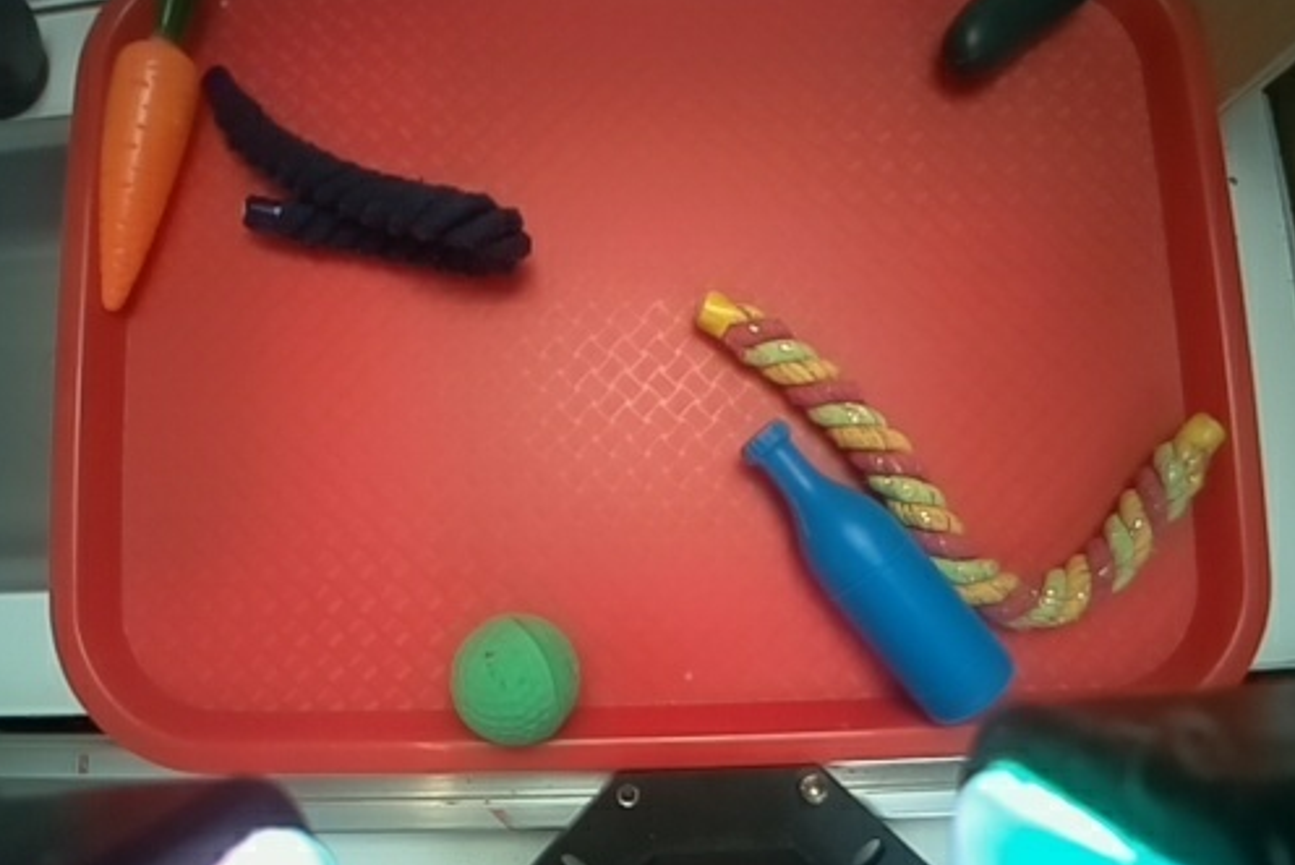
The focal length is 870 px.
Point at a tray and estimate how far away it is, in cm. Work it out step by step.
Position in the image: (640, 652)
Edge pixels: (57, 350), (1240, 321)
Apparent size = √((1240 − 57)² + (350 − 321)²) = 1183 px
Actual size ≈ 41.1 cm
Distance = focal length × actual size / apparent size = 870 × 41.1 / 1183 = 30.2 cm
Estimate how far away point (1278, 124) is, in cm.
31.7
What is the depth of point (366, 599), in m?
0.293
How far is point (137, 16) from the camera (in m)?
0.297
